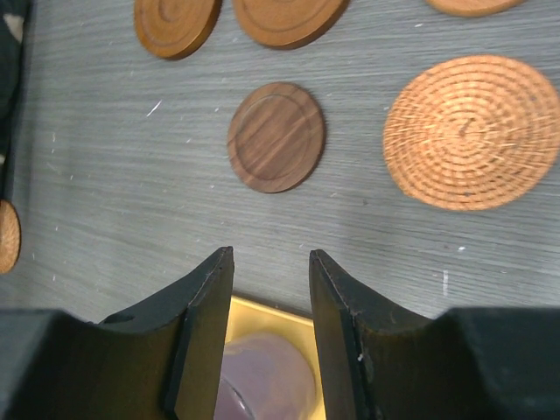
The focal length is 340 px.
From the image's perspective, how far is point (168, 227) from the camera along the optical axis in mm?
345

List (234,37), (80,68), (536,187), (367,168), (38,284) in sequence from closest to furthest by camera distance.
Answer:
(536,187) < (367,168) < (234,37) < (80,68) < (38,284)

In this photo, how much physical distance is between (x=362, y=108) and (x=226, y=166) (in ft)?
0.421

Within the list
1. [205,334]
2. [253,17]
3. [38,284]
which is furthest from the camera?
[38,284]

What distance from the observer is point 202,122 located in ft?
1.060

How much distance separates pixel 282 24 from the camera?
0.893ft

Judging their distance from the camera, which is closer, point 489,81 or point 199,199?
point 489,81

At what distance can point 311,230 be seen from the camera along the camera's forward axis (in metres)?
0.270

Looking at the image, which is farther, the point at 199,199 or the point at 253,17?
the point at 199,199

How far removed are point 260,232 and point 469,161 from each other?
16.3cm

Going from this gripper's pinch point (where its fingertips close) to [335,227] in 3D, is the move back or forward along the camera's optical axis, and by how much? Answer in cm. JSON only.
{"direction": "forward", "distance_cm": 11.1}

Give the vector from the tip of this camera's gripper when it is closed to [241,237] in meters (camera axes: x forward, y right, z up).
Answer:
(0.153, -0.027, -0.003)

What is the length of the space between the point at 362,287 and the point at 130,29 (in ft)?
1.309

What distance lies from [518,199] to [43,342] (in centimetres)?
24.1

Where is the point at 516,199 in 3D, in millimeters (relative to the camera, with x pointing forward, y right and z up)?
(205, 145, 9)

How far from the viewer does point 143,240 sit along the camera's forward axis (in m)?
0.363

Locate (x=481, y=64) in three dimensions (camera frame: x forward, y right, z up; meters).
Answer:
(0.209, 0.127, 0.092)

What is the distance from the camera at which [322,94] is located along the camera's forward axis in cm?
26.5

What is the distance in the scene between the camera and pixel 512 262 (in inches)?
8.12

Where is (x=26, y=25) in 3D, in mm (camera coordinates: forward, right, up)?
(478, -349, 264)

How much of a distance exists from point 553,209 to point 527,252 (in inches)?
1.12

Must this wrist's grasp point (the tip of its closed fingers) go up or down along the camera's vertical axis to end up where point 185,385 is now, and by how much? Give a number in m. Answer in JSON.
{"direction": "down", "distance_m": 0.019}

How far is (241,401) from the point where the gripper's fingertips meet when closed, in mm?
101

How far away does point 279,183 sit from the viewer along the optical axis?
0.908 ft

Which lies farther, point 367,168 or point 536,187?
point 367,168

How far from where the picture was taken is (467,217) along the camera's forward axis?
0.715ft

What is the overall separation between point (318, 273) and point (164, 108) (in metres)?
0.294
